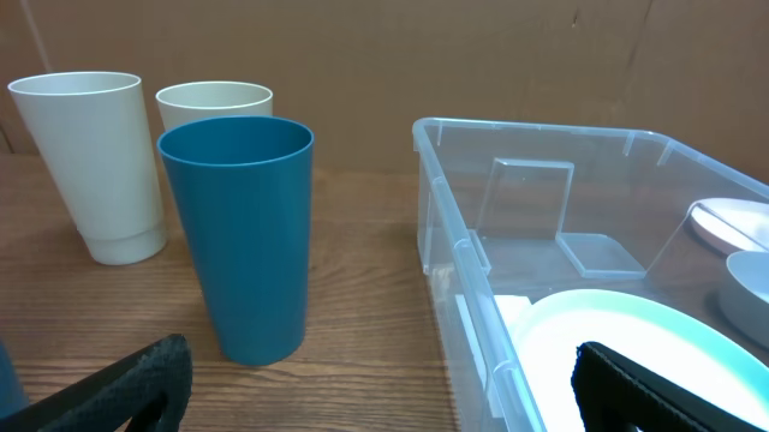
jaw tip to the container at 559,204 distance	0.417m
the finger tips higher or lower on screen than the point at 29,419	higher
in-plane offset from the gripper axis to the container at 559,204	right by 0.203m, down by 0.115m
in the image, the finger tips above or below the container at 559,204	below
